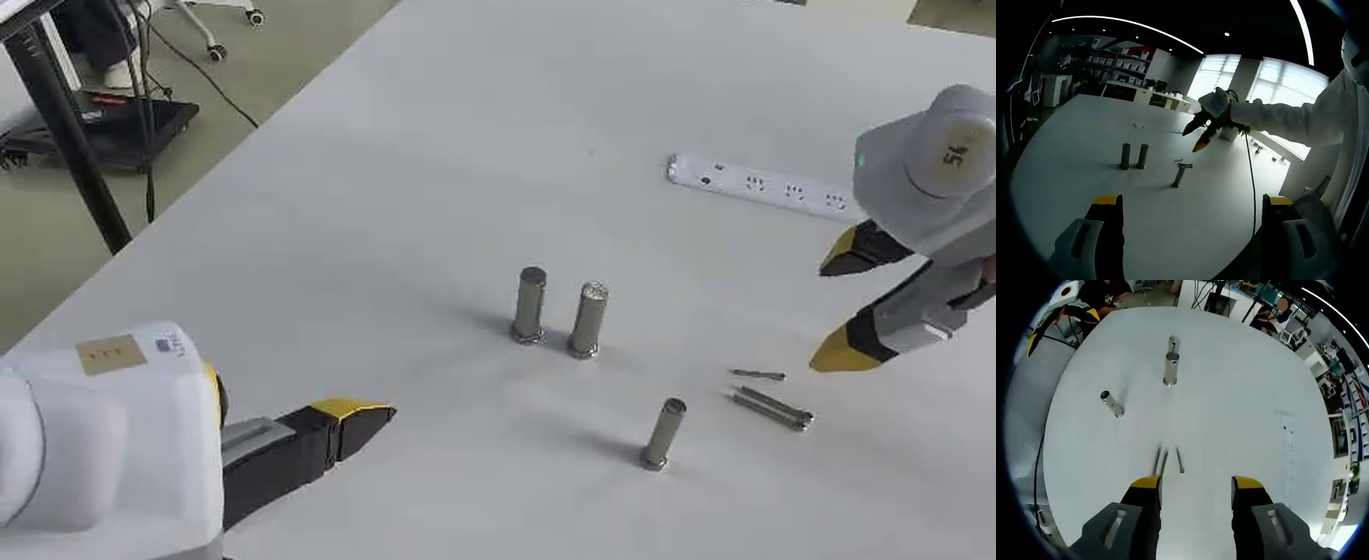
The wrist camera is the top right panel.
* **point-to-point distance the spot at (1128,71)–the metal pins near (1125,156) (meters):** 5.4
* **more distant of the spot at (1165,143) / the metal pins near (1125,156):** spot at (1165,143)
* **the spot at (1181,76) compared to the spot at (1143,90), nearer:** spot at (1143,90)
* **estimated depth of the spot at (1174,167) (meters):** 0.4
* **depth at the spot at (1093,103) (meters):** 0.6
* **range to the spot at (1188,95) (meters):** 4.4
